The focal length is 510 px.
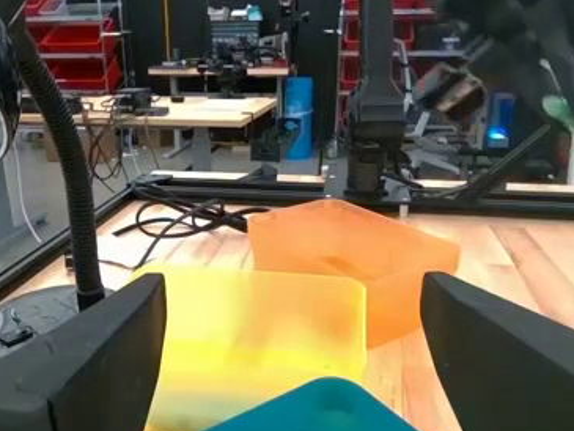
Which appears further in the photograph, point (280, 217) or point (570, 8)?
point (280, 217)

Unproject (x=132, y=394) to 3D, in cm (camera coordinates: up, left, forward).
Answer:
(-3.0, 2.6, 8.3)

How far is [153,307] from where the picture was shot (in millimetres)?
92

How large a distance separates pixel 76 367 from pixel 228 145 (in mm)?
2867

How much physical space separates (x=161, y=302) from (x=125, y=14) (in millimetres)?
5306

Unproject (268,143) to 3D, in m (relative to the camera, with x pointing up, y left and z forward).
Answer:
(0.331, 0.091, 2.358)

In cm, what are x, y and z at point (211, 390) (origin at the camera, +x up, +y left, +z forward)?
(-12.9, 5.6, 37.4)

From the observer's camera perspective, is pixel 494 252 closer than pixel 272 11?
Yes

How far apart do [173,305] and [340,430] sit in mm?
193

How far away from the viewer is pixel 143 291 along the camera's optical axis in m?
0.092

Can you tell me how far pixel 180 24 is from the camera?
4.812 m

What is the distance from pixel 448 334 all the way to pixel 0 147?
28.2 centimetres

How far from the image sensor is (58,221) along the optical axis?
3.059 metres

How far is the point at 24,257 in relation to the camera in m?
0.545

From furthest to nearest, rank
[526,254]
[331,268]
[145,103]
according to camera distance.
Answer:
[145,103] → [526,254] → [331,268]

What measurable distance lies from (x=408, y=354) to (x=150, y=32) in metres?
4.996

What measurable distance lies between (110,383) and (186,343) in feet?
1.217

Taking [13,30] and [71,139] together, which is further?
[71,139]

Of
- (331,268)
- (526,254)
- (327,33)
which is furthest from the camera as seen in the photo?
(327,33)

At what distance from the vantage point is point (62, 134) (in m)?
0.382

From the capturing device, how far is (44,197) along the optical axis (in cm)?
340.9

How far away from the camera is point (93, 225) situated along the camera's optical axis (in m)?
0.415

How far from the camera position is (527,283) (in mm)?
551
